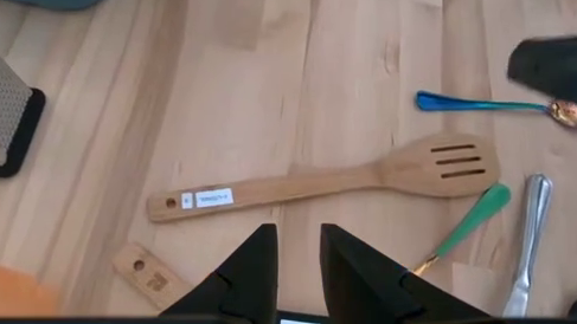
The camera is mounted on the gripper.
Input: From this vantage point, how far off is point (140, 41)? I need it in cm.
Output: 34.5 cm.
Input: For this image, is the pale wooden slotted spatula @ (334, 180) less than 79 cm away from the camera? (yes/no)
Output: Yes.
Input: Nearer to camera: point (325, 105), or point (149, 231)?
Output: Point (149, 231).
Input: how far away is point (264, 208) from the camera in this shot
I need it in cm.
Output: 30.3 cm.
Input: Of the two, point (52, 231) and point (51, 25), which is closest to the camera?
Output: Point (52, 231).
